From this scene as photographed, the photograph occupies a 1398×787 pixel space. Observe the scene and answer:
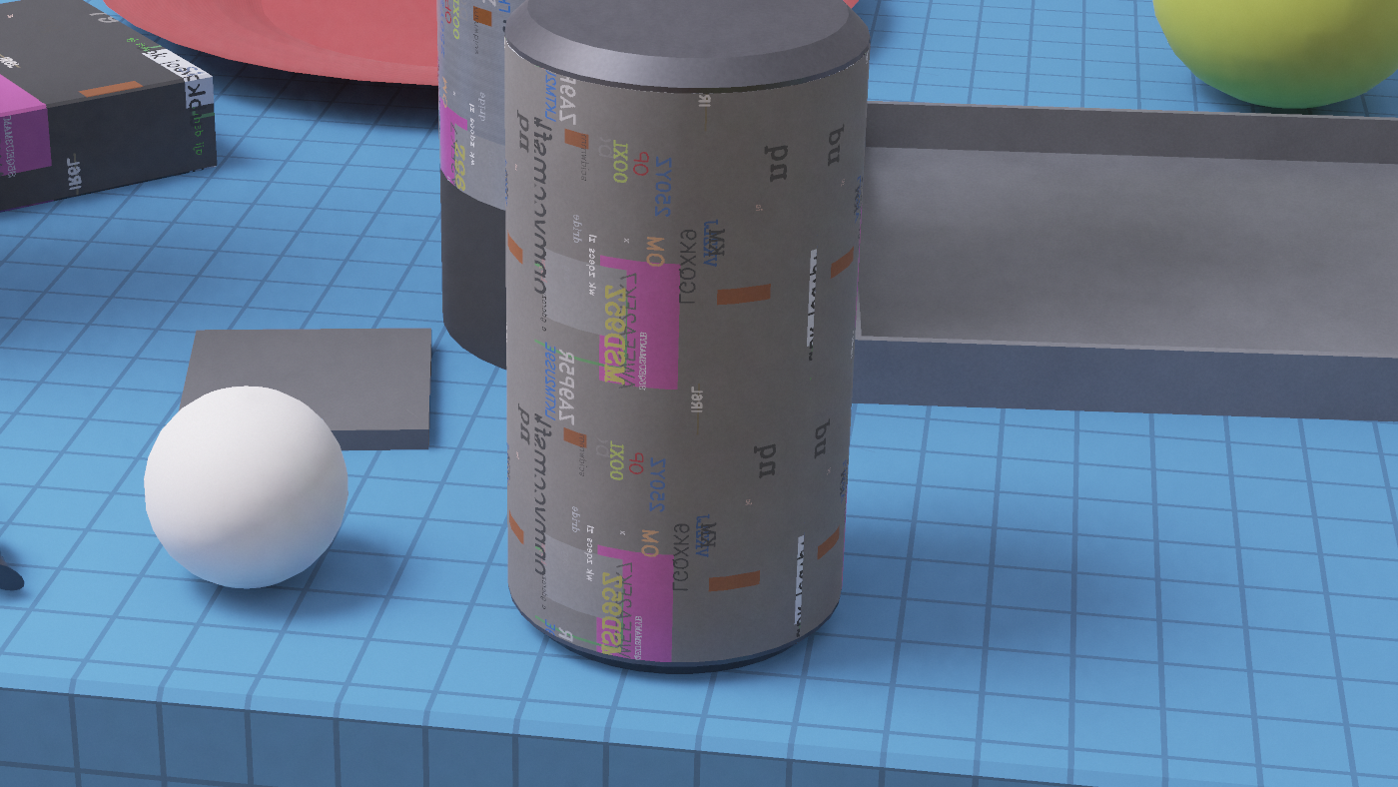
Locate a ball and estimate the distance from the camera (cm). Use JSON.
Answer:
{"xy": [246, 486], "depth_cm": 53.0}

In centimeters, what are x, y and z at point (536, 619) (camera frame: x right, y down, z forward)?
(-3.1, 4.3, 53.3)

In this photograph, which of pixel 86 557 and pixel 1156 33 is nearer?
pixel 86 557

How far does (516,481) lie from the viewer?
529 mm

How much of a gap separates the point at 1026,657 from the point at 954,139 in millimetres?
276

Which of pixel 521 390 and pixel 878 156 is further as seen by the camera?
pixel 878 156

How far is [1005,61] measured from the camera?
868 mm

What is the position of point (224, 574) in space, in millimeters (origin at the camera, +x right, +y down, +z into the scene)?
(-92, 35, 539)

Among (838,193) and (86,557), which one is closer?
(838,193)

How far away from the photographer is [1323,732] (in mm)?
514

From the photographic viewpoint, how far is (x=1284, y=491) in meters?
0.603

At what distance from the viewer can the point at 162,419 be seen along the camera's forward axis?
62.2 centimetres

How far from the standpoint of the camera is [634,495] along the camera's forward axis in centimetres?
50.8

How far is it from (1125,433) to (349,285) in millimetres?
198

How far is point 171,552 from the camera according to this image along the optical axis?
54.3 cm

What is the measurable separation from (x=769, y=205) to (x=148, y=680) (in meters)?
0.148

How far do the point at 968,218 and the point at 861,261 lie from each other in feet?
0.143

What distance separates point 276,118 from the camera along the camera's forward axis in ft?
2.639
